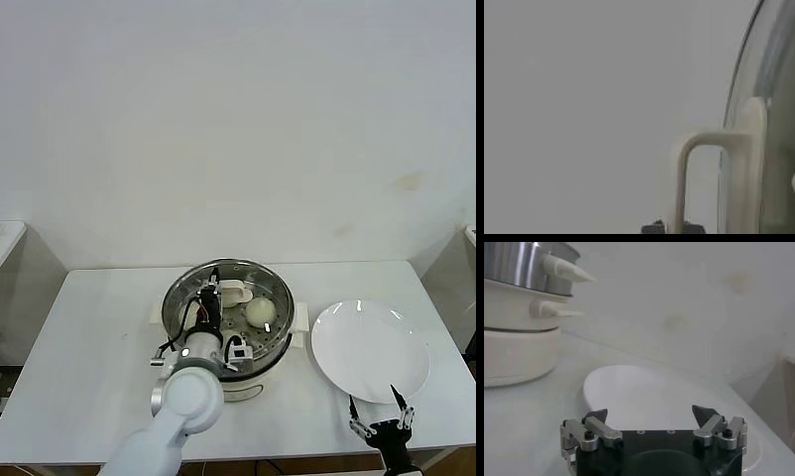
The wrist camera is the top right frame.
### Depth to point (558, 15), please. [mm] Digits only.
525

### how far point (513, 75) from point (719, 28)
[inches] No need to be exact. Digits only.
12

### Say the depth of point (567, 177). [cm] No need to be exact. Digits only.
52

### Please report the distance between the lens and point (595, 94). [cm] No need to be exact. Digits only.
53

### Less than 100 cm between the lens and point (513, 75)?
yes

